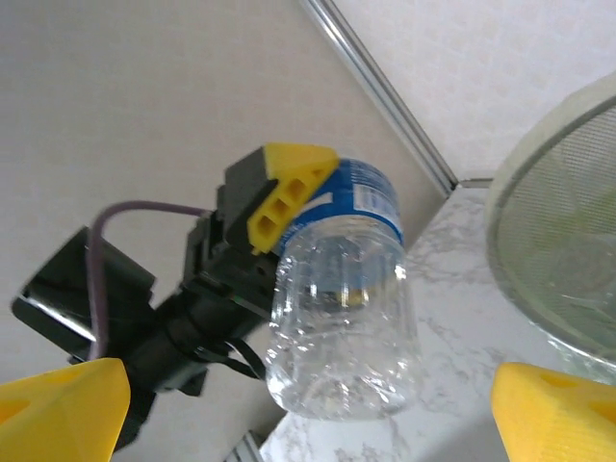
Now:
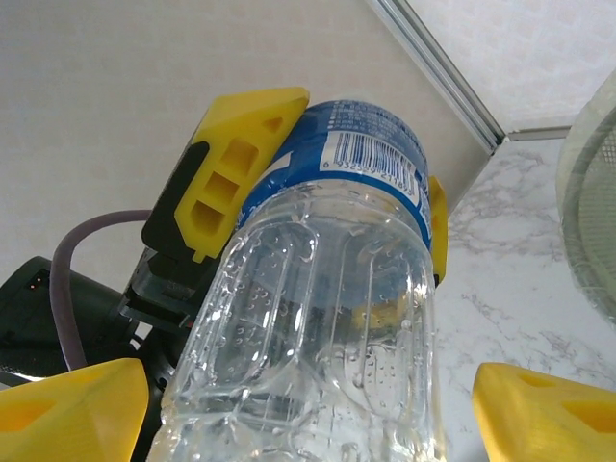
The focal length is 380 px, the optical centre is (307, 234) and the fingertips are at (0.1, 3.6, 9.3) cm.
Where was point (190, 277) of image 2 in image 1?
[246, 264]
